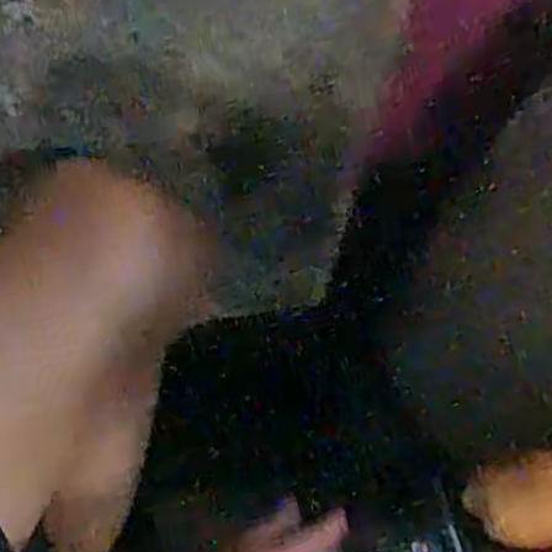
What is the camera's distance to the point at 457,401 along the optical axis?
1.652ft

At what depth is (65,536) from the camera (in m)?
0.47

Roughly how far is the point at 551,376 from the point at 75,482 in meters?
0.28

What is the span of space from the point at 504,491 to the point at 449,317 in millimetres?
103

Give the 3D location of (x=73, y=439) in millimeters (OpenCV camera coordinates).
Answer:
(-116, 94, 463)

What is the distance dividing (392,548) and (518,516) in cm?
6.8

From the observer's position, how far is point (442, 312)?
48.7cm

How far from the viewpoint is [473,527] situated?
0.44 m

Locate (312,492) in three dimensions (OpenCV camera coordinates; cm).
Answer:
(2.2, 13.6, 51.5)

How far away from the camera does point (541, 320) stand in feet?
1.58

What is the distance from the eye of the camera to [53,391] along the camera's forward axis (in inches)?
17.46

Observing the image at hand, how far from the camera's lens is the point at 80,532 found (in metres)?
0.48

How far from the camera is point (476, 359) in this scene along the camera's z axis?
1.626 feet

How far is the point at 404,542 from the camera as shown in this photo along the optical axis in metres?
0.44

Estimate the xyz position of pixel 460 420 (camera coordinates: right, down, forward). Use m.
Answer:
(0.110, 0.088, 0.506)
